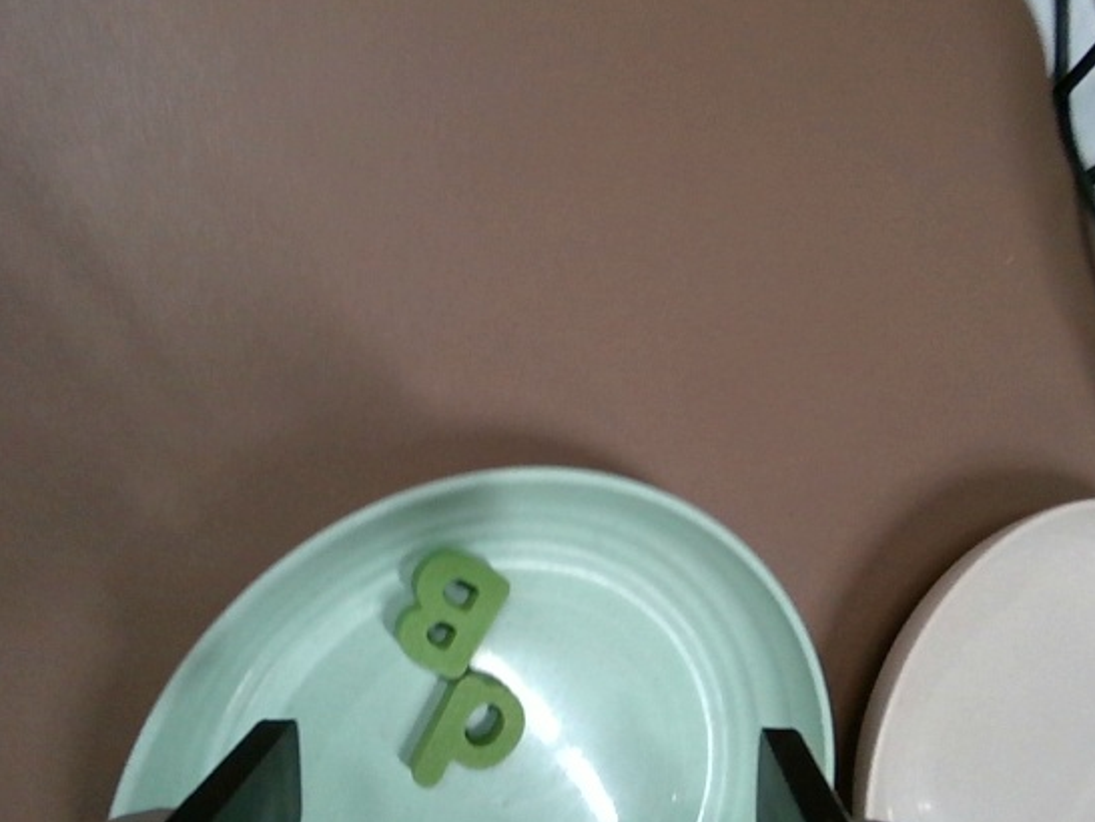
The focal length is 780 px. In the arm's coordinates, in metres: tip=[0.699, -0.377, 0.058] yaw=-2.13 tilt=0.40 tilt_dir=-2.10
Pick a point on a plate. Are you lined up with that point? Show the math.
Plate: pixel (646, 646)
Going straight down, the gripper lands at: (469, 687)
Error right in the image ~ 0.056 m
Error up in the image ~ 0.002 m
Image right, in the arm's axes = (cos(yaw), sin(yaw)) = (cos(-2.13), sin(-2.13)) = (-0.531, -0.848)
Image up, in the arm's axes = (-sin(yaw), cos(yaw)) = (0.848, -0.531)
Move = error right * image right + error up * image up = 0.056 * (-0.531, -0.848) + 0.002 * (0.848, -0.531) = (-0.028, -0.049) m
New position = tip + move = (0.699, -0.377) + (-0.028, -0.049) = (0.671, -0.426) m
Length of the move = sqrt((-0.028)**2 + (-0.049)**2) = 0.056 m
Lined up (within 0.02 m)? 0.056 >= 0.02, so no
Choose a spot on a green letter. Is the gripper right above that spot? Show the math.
Green letter: pixel (450, 740)
Going straight down, the gripper lands at: (469, 687)
Error right in the image ~ -0.006 m
Error up in the image ~ -0.013 m
Image right, in the arm's axes = (cos(yaw), sin(yaw)) = (cos(-2.13), sin(-2.13)) = (-0.531, -0.848)
Image up, in the arm's axes = (-sin(yaw), cos(yaw)) = (0.848, -0.531)
Move = error right * image right + error up * image up = -0.006 * (-0.531, -0.848) + (-0.013) * (0.848, -0.531) = (-0.008, 0.012) m
New position = tip + move = (0.699, -0.377) + (-0.008, 0.012) = (0.691, -0.365) m
Length of the move = sqrt((-0.008)**2 + 0.012**2) = 0.014 m
Lined up (within 0.02 m)? 0.014 < 0.02, so yes
